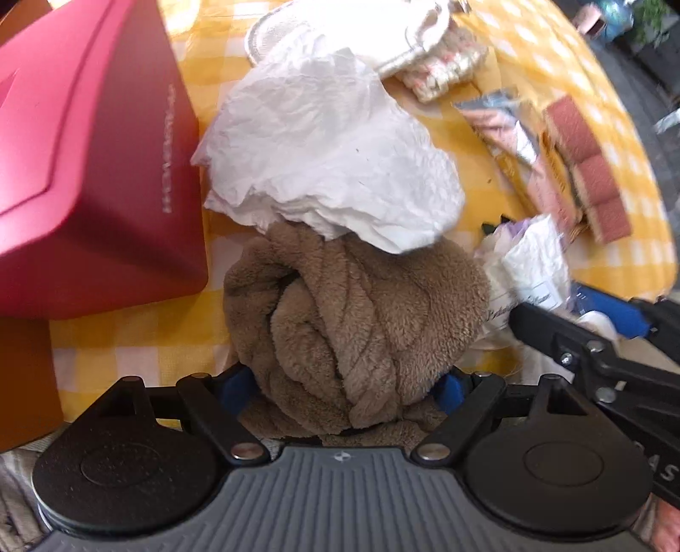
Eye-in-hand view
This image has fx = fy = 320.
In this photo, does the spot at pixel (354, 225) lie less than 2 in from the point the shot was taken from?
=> Nope.
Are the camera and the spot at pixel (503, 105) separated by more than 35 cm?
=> Nope.
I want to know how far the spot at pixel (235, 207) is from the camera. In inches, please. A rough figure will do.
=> It's roughly 5 in from the lens.
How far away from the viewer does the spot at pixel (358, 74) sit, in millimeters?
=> About 141 mm from the camera.
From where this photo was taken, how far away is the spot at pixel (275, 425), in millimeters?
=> That's 119 mm.
